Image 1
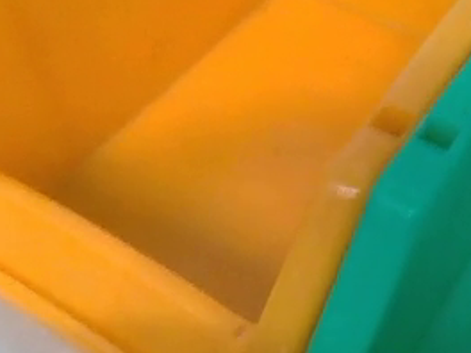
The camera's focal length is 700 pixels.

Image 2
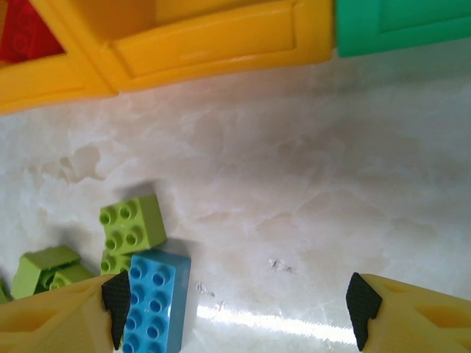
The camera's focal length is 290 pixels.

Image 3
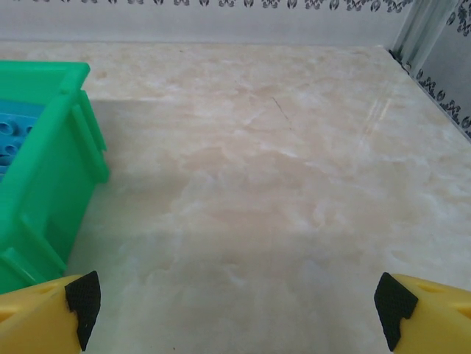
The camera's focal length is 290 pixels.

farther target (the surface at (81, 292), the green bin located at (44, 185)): green bin located at (44, 185)
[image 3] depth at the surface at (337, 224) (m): 0.207
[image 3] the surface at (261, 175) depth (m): 0.235
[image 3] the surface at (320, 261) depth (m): 0.188
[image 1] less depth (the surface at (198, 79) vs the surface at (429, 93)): surface at (429, 93)
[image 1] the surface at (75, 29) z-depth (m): 0.211
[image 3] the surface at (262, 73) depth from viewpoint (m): 0.344
